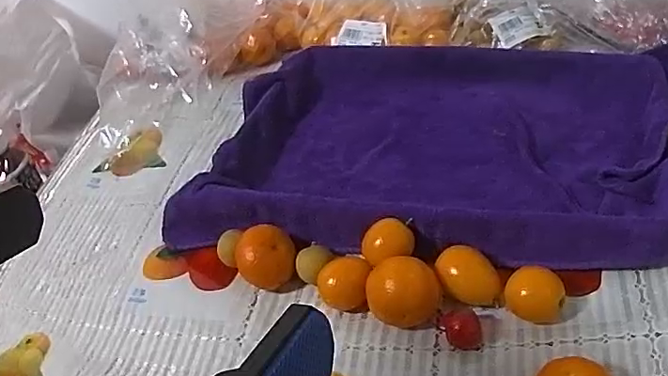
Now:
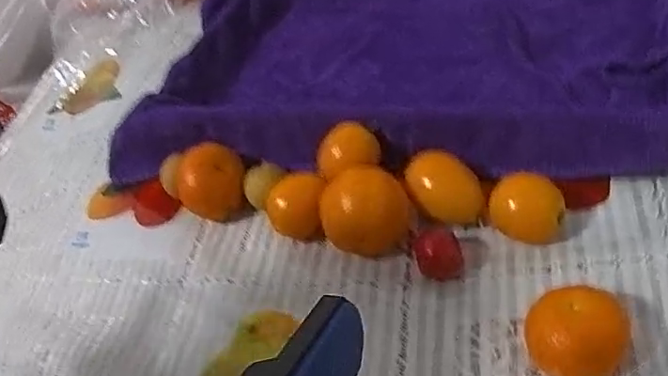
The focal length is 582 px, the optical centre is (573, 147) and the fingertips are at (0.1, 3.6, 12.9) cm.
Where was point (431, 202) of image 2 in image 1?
[457, 286]
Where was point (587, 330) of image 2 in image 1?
out of view
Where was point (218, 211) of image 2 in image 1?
[272, 282]
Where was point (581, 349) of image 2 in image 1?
out of view
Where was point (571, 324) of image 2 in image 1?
out of view
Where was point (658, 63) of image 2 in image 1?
[644, 172]
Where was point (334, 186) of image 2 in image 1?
[378, 271]
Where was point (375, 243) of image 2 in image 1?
[412, 319]
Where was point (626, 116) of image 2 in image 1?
[615, 218]
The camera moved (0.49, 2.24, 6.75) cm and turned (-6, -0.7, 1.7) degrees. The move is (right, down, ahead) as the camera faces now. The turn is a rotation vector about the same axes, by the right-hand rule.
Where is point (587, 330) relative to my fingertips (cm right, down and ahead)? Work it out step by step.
Same point in image 1: out of view, so can't triangulate
Estimated depth ≈ 20.7 cm
Right of the camera ≈ 0.5 cm
Down from the camera ≈ 6.7 cm
From the fingertips = (right, down, depth) - fingertips = (0.5, 6.7, 20.7) - (0.1, 3.6, 12.9) = (0.4, 3.1, 7.8) cm
Would the fingertips close on that exact spot? no
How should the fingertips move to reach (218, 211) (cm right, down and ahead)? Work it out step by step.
Same point in image 1: (272, 282)
Lens distortion: too large to triangulate
Estimated depth ≈ 26.6 cm
Right of the camera ≈ -18.8 cm
Down from the camera ≈ 3.4 cm
From the fingertips = (right, down, depth) - fingertips = (-18.8, 3.4, 26.6) - (0.1, 3.6, 12.9) = (-18.9, -0.2, 13.7) cm
Would the fingertips close on that exact spot? no
